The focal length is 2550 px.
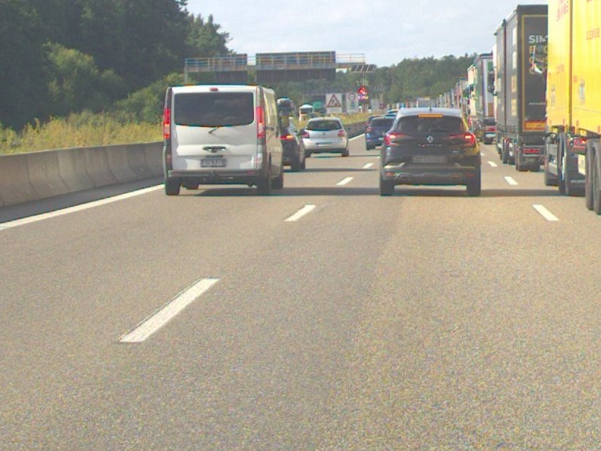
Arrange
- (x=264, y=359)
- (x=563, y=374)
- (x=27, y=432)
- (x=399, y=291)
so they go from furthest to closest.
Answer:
(x=399, y=291) > (x=264, y=359) > (x=563, y=374) > (x=27, y=432)

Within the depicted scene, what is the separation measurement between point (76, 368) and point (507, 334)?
3436mm

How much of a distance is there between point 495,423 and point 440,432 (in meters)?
0.44

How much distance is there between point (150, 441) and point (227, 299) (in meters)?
8.47

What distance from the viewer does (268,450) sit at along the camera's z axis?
11.3m

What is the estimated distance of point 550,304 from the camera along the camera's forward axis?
1963 cm

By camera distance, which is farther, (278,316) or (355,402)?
(278,316)

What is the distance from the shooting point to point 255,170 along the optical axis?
44.3m

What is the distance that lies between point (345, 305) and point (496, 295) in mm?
1564

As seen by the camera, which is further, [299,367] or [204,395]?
[299,367]

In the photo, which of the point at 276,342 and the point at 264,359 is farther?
the point at 276,342

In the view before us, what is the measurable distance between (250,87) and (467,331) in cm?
2721

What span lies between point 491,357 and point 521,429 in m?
3.53

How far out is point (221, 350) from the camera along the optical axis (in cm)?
1604

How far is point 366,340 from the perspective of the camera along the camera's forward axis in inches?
660

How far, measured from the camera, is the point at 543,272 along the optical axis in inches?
924

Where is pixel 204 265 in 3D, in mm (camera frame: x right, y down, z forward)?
(-921, 383, 24629)

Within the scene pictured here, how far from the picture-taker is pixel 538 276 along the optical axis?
22871mm

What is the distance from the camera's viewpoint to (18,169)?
4077 centimetres

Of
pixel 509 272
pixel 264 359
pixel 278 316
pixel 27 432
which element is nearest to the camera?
pixel 27 432

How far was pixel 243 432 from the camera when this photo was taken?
12.1 metres

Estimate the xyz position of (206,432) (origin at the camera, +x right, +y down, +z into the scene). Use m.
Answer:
(-0.44, 0.97, 12.08)

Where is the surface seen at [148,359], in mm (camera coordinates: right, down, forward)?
(-915, 805, 15507)
